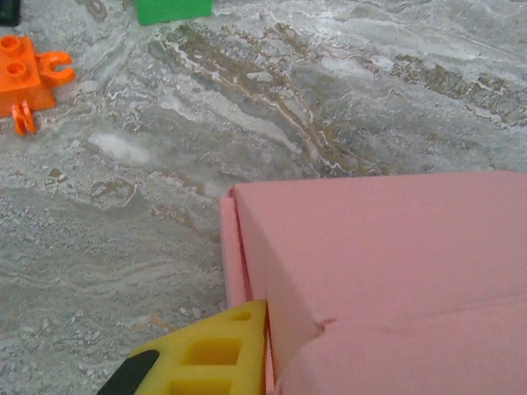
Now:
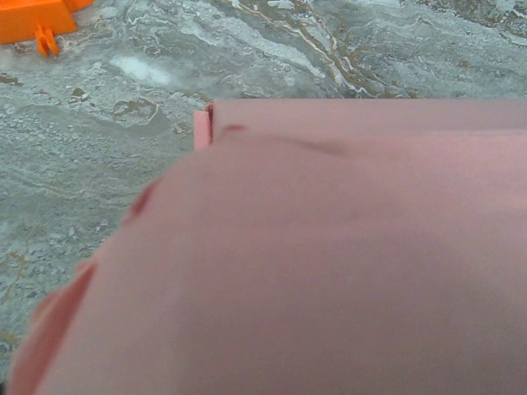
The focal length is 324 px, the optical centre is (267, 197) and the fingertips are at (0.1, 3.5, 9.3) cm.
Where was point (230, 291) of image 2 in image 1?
out of view
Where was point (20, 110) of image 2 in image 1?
out of view
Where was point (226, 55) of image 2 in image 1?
[204, 131]
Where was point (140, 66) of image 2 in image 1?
[119, 144]
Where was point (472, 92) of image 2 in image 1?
[439, 165]
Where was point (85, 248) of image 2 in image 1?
[59, 341]
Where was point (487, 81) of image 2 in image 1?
[453, 154]
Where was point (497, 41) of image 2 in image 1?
[463, 113]
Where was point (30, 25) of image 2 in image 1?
[6, 104]
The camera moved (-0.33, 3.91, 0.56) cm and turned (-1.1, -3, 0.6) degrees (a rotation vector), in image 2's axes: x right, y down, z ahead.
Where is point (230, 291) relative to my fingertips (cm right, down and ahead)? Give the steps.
In image 1: out of view, so can't triangulate
Depth ≈ 8.1 cm
Right of the camera = (x - centre x) × depth / focal length = (230 - 267) × 8.1 / 324 = -0.9 cm
Down from the camera = (y - centre y) × depth / focal length = (291 - 197) × 8.1 / 324 = 2.4 cm
Offset = (right, down, depth) - fingertips = (-0.9, 2.4, 8.1) - (0.1, 3.5, 9.3) = (-1.0, -1.1, -1.2) cm
Would closing now pinch that exact spot? maybe
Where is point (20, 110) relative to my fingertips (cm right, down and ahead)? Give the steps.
In image 1: out of view, so can't triangulate
Depth ≈ 15.7 cm
Right of the camera ≈ -12.1 cm
Down from the camera ≈ -4.3 cm
Offset = (right, down, depth) - fingertips = (-12.1, -4.3, 15.7) - (0.1, 3.5, 9.3) = (-12.2, -7.8, 6.4) cm
Would closing now pinch that exact spot? no
